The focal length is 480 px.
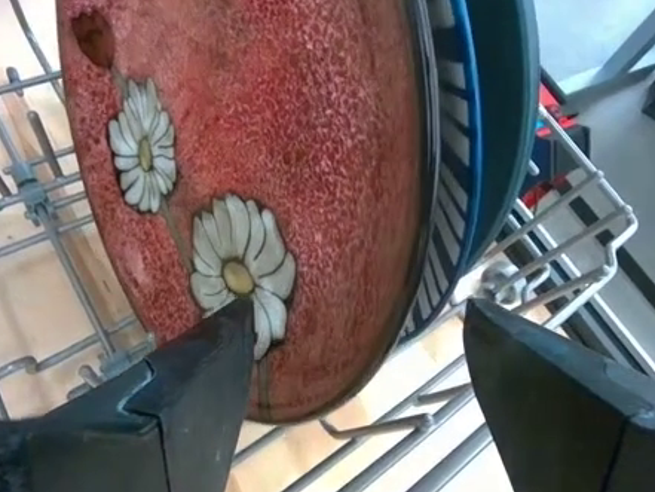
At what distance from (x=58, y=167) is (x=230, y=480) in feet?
0.606

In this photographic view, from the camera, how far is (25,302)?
239 millimetres

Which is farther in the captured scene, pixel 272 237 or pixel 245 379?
pixel 272 237

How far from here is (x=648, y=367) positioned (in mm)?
287

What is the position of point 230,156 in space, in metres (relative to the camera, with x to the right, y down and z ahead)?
(-0.034, -0.031, 0.169)

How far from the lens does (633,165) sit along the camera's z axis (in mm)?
1670

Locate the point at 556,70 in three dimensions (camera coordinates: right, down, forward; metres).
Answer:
(0.869, -0.666, 1.812)

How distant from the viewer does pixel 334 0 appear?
0.117 m

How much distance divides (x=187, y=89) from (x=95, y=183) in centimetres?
9.1

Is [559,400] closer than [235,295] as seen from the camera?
Yes

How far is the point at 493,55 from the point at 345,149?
0.043 m

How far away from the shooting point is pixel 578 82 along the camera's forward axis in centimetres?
176.2

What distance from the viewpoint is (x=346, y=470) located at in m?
0.233

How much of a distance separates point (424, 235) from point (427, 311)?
0.076 ft

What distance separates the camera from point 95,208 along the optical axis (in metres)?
0.241

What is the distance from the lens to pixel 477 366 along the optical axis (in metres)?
0.099

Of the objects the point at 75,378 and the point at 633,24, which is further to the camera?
the point at 633,24

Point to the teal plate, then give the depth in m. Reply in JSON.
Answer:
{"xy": [504, 122], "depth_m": 0.111}
